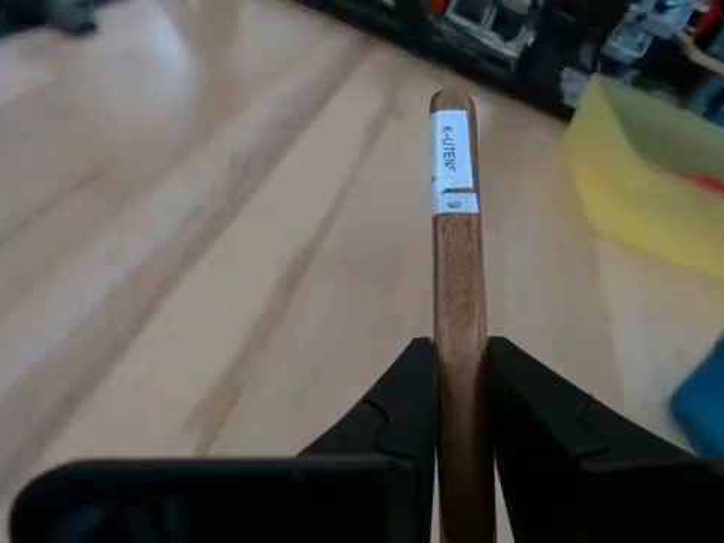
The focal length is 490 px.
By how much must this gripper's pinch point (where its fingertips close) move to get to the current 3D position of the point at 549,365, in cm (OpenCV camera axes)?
(8.4, 3.4, 15.9)

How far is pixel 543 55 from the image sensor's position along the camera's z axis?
1.652ft

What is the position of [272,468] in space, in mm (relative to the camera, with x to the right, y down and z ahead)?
(-6, 14, 36)

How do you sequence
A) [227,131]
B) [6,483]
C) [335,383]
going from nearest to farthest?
[6,483]
[335,383]
[227,131]

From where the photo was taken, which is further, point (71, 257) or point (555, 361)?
point (555, 361)

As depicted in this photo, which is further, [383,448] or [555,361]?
[555,361]

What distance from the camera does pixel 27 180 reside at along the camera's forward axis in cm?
25.3

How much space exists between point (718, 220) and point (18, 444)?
1.430 feet

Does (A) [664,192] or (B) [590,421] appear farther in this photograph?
(A) [664,192]

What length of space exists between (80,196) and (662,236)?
396 millimetres

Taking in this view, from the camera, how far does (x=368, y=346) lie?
24.2cm

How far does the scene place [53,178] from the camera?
25.8cm

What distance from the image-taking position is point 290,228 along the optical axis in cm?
28.3

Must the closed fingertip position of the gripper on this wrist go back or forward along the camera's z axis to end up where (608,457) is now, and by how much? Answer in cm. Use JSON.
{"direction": "back", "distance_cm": 5.3}

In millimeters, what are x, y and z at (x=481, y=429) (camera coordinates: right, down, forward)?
(23, 31, 93)

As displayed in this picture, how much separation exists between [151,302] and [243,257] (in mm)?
51

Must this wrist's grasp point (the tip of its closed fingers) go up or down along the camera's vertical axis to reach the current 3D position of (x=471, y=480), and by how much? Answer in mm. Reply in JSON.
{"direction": "down", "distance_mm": 20}

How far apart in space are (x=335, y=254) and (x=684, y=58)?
7.574ft

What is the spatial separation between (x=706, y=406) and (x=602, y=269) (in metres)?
0.12

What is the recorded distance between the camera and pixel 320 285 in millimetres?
260

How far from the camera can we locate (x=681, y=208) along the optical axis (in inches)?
13.72

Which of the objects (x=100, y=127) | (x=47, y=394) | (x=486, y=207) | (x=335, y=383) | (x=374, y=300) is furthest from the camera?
(x=486, y=207)

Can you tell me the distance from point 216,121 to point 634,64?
2117 millimetres

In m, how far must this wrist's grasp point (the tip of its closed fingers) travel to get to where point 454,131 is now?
0.06

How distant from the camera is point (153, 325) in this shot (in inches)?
8.57

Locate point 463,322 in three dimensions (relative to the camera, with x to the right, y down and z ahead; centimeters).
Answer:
(2.2, 1.1, 10.5)

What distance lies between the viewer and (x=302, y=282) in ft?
0.84
